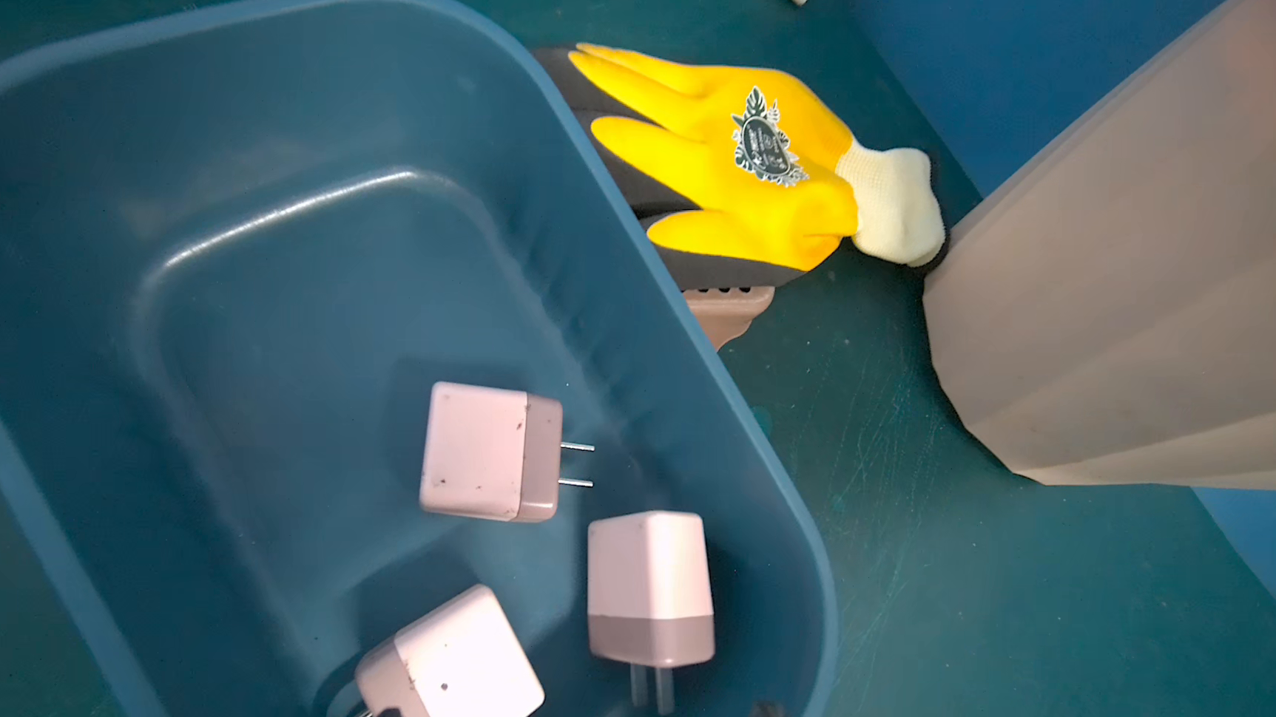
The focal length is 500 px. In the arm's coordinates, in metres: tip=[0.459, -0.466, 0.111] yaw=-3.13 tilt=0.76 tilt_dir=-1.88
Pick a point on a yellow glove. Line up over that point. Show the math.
Yellow glove: at (722, 150)
Spot straight below the gripper: (520, 643)
Offset right in the picture: about 0.075 m
Offset up in the picture: about 0.174 m
Picture right, in the arm's axes = (cos(yaw), sin(yaw)) = (cos(-3.13), sin(-3.13)) = (-1.000, -0.012)
Picture up, in the arm's axes = (-sin(yaw), cos(yaw)) = (0.012, -1.000)
Move = offset right * picture right + offset up * picture up = 0.075 * (-1.000, -0.012) + 0.174 * (0.012, -1.000) = (-0.073, -0.175) m
Target = tip + move = (0.459, -0.466) + (-0.073, -0.175) = (0.386, -0.641) m
Distance to move = sqrt((-0.073)^2 + (-0.175)^2) = 0.190 m
Lined up before moving (within 0.02 m)? 0.190 >= 0.02, so no
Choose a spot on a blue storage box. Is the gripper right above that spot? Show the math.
Blue storage box: at (69, 257)
Spot straight below the gripper: (520, 643)
Offset right in the picture: about -0.130 m
Offset up in the picture: about 0.102 m
Picture right, in the arm's axes = (cos(yaw), sin(yaw)) = (cos(-3.13), sin(-3.13)) = (-1.000, -0.012)
Picture up, in the arm's axes = (-sin(yaw), cos(yaw)) = (0.012, -1.000)
Move = offset right * picture right + offset up * picture up = -0.130 * (-1.000, -0.012) + 0.102 * (0.012, -1.000) = (0.131, -0.100) m
Target = tip + move = (0.459, -0.466) + (0.131, -0.100) = (0.590, -0.566) m
Distance to move = sqrt(0.131^2 + (-0.100)^2) = 0.165 m
Lined up (within 0.02 m)? 0.165 >= 0.02, so no
